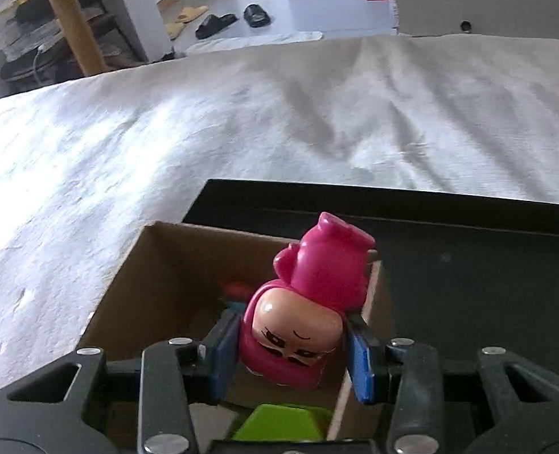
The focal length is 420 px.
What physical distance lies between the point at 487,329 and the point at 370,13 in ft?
6.394

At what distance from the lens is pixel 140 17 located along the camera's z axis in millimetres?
1706

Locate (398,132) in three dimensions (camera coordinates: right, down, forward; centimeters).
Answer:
(13.1, -10.5, 44.8)

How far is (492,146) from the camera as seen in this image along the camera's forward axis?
391 mm

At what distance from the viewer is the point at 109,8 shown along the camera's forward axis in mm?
1565

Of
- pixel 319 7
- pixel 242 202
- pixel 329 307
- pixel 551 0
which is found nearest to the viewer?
pixel 329 307

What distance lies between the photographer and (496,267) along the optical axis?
293mm

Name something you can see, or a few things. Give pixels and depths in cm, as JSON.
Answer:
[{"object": "black tray", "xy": [537, 277], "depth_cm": 27.5}]

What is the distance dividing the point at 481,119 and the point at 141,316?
0.394 meters

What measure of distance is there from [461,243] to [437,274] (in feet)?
0.118

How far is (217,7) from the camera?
95.52 inches

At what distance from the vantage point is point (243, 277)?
0.271 meters

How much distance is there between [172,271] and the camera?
292 mm

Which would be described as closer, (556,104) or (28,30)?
(556,104)

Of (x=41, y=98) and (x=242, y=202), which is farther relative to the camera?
(x=41, y=98)

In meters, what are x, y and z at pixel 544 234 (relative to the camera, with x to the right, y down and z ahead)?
(0.214, 0.007, 0.295)

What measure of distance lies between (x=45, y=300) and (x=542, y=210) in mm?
463

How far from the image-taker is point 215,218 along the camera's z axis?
1.285 ft
